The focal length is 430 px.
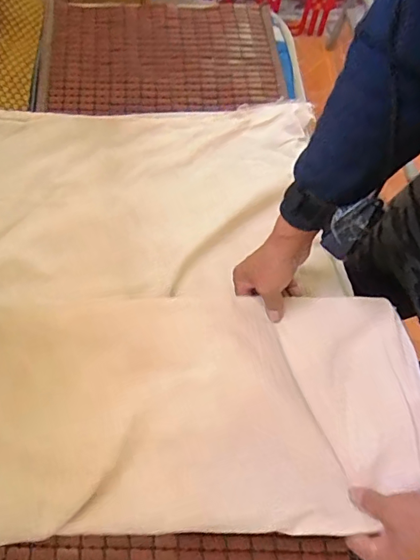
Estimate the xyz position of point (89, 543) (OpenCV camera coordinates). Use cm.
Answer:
(-14.9, 31.5, 51.3)

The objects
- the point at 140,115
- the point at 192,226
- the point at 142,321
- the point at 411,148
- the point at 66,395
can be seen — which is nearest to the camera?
the point at 411,148

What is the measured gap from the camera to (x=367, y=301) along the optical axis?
623 millimetres

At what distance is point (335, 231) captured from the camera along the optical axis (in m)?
0.508

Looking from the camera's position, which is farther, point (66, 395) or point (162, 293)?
point (162, 293)

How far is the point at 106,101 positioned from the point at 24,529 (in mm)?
686

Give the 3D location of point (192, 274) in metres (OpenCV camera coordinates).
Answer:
(-0.031, -0.009, 0.627)

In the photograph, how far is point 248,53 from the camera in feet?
2.860

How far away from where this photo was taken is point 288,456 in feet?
1.717

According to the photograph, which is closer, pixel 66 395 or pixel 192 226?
pixel 66 395

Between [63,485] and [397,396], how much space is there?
0.395 meters

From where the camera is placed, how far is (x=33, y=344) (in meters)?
0.532

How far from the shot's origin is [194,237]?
65.3cm

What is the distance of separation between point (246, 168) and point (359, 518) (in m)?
0.504

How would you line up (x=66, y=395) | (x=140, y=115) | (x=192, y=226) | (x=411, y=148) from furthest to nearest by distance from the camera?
(x=140, y=115), (x=192, y=226), (x=66, y=395), (x=411, y=148)

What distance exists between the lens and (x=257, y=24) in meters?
0.897

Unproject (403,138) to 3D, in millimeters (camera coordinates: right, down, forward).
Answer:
(181, -139, 444)

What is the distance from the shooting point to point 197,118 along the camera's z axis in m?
0.764

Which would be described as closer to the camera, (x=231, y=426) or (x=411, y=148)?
(x=411, y=148)

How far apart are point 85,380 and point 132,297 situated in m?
0.130

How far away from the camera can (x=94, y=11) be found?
0.844 meters

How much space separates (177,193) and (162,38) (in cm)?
38.3
